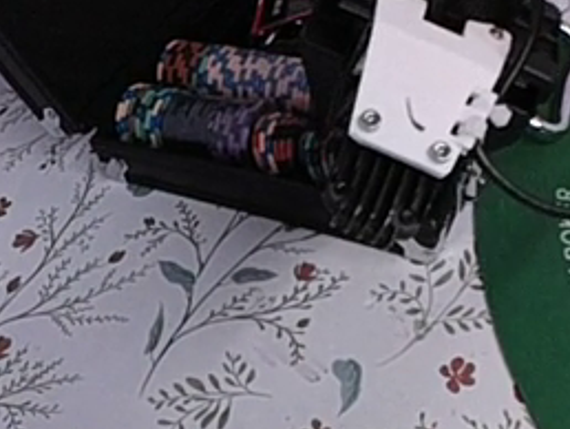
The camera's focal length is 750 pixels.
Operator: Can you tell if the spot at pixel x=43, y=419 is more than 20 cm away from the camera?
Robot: Yes.
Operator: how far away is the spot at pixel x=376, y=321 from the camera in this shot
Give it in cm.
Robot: 34.8 cm.
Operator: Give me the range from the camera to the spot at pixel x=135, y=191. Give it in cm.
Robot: 43.3 cm.
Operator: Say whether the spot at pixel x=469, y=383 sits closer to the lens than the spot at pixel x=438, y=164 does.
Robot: No.
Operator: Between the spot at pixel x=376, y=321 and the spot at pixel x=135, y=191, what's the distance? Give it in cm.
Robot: 16.8 cm.
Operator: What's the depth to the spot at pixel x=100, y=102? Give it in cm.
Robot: 43.2 cm.
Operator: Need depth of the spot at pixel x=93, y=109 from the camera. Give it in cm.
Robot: 42.9 cm.
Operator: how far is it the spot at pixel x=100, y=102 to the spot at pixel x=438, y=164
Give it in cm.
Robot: 24.9 cm.
